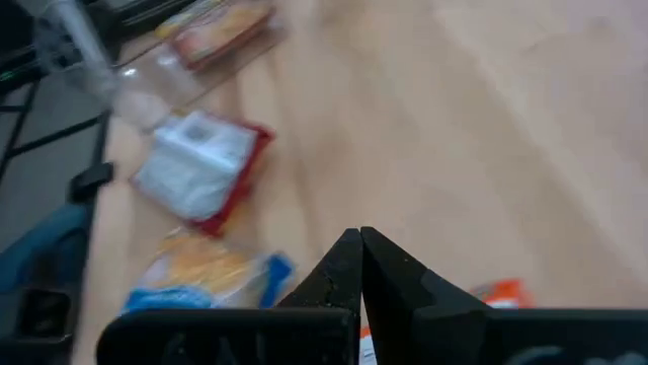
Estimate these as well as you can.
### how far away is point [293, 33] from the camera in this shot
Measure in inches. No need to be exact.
Roughly 16 in.

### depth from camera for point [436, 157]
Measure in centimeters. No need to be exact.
That's 27 cm.

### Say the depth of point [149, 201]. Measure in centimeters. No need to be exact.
Depth: 33 cm.

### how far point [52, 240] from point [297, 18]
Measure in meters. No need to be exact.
Roughly 0.37 m in a straight line.

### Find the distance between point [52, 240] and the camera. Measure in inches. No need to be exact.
It's about 13 in away.

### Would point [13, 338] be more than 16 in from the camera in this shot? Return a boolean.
false

